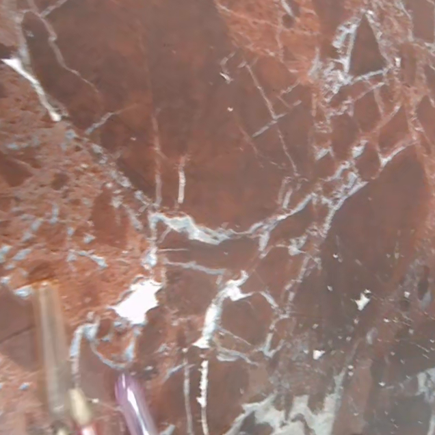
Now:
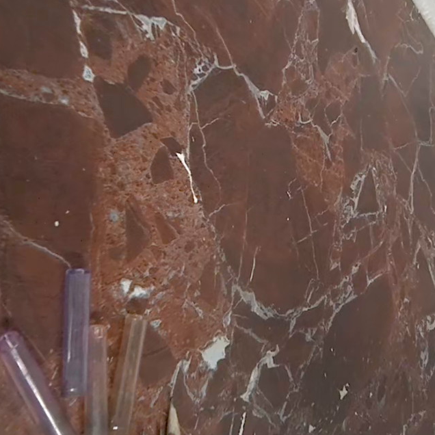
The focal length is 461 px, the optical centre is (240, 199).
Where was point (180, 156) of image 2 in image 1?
[11, 63]
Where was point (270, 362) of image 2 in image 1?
[235, 293]
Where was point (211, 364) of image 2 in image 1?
[134, 318]
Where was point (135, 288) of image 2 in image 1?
out of view
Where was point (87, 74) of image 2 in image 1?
out of view
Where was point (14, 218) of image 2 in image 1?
out of view
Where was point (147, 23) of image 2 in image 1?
out of view
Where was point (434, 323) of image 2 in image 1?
out of view
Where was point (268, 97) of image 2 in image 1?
out of view
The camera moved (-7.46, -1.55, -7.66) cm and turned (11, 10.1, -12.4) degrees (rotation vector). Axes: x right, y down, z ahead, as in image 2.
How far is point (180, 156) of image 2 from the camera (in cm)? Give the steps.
Match in image 1: (11, 63)
Lens distortion: small, but non-square pixels can throw off triangulation
Estimated depth ≈ 23.9 cm
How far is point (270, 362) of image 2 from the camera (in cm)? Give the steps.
Match in image 1: (235, 293)
Lens distortion: small, but non-square pixels can throw off triangulation
Estimated depth ≈ 29.0 cm
